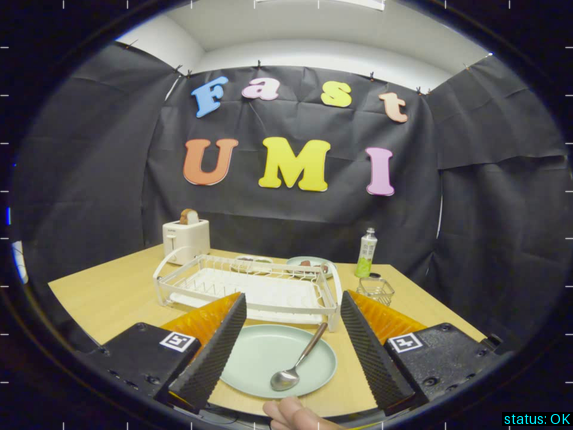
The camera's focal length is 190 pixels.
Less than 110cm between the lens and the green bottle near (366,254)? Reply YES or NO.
YES
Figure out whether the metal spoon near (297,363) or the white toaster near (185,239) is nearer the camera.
It's the metal spoon.
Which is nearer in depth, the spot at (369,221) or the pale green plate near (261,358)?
The pale green plate near (261,358) is nearer the lens.
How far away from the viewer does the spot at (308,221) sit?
92.6cm from the camera.
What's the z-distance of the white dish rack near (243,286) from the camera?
49.3cm, roughly.
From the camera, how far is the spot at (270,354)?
Roughly 23.3cm.
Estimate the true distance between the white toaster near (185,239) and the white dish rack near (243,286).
Estimated: 27.1cm.
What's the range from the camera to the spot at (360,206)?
Its depth is about 91.5cm.
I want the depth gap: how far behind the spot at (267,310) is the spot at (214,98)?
The gap is 57.8cm.
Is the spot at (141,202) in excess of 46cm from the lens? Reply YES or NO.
YES
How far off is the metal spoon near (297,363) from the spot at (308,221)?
They're about 75.8cm apart.
